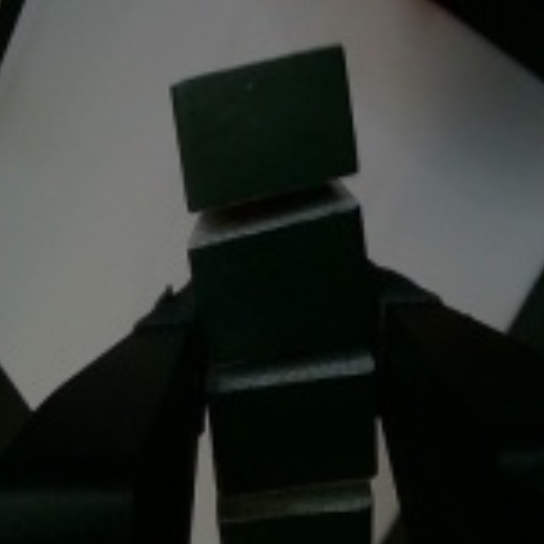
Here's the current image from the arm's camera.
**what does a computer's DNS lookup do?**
It translates a domain name into an IP address.

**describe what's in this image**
A dim wrist-camera view of several dark green rectangular blocks in a row between two black gripper fingers, over a pale flat surface.

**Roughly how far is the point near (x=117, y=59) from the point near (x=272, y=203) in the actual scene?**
about 9.6 inches

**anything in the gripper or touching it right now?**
dark green block between the fingers

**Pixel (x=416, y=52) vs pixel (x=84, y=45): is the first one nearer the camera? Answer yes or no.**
yes

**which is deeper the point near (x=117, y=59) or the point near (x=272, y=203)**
the point near (x=117, y=59)

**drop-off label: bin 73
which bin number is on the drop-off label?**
The label says bin 73.

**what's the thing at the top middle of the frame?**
a dark green block

